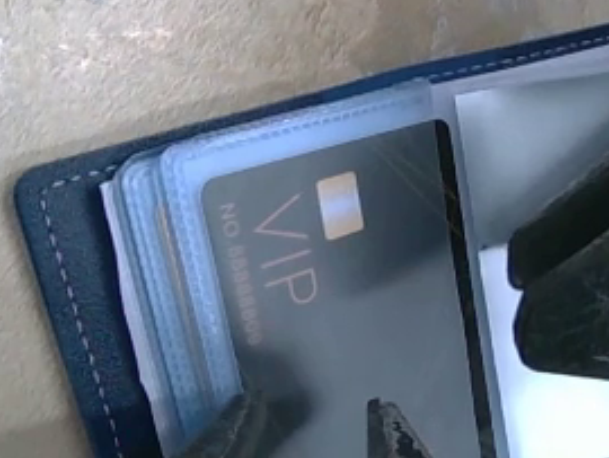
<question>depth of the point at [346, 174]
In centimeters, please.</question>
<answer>16</answer>
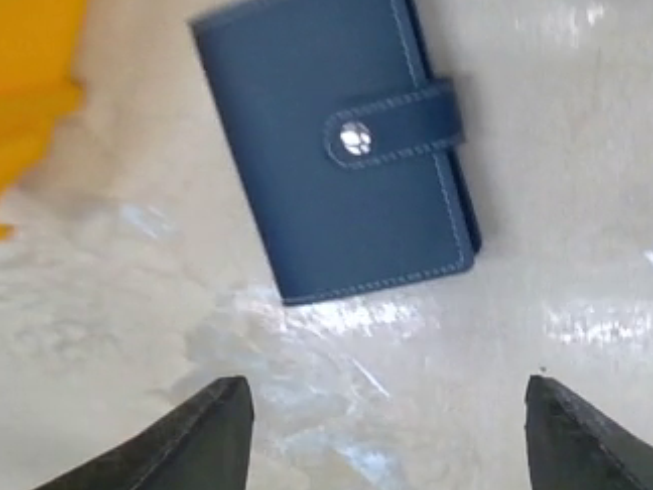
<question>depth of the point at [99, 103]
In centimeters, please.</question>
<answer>31</answer>
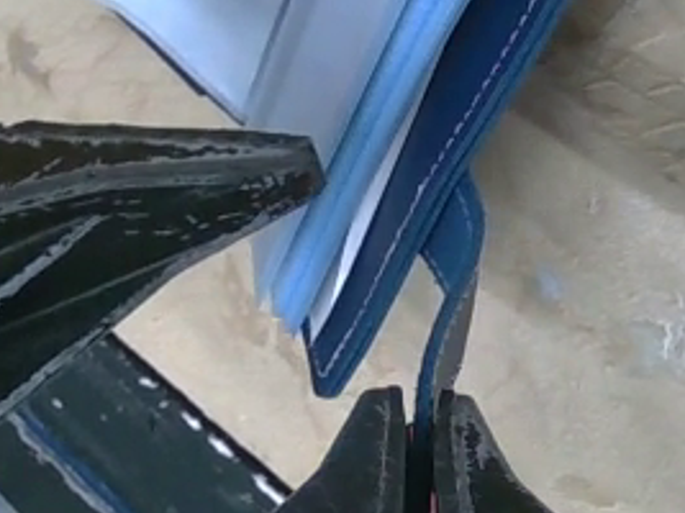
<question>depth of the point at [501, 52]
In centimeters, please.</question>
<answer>15</answer>
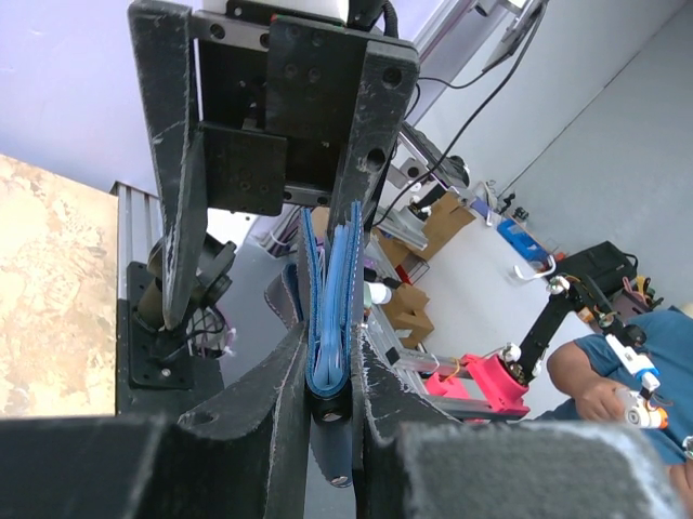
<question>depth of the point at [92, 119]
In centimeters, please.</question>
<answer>62</answer>
